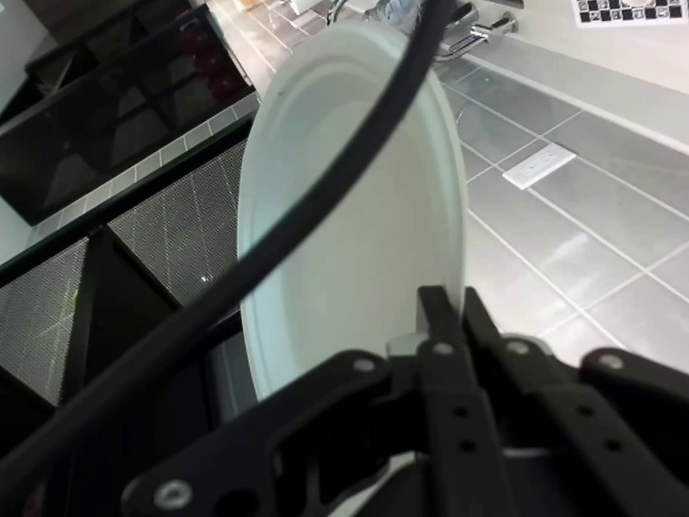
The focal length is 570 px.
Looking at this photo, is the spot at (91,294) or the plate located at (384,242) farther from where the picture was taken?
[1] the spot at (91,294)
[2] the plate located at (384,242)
1
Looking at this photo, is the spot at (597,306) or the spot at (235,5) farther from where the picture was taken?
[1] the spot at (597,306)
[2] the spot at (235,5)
2
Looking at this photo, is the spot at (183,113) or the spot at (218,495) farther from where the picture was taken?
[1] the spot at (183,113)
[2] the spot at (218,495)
1
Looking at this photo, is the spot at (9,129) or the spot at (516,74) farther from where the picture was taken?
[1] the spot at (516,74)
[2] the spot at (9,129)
2
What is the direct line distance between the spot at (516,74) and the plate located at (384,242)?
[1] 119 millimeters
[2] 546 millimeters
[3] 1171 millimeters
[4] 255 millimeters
3
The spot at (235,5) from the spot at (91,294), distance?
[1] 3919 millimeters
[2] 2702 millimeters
2
